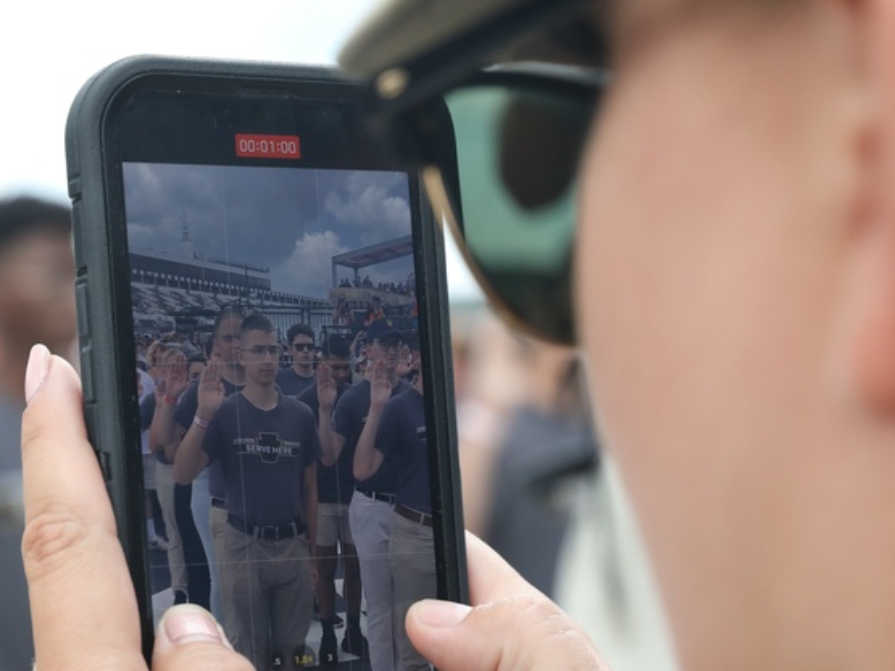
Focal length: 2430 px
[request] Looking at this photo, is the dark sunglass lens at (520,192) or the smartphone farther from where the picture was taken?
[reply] smartphone
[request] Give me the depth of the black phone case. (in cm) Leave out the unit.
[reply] 48.4
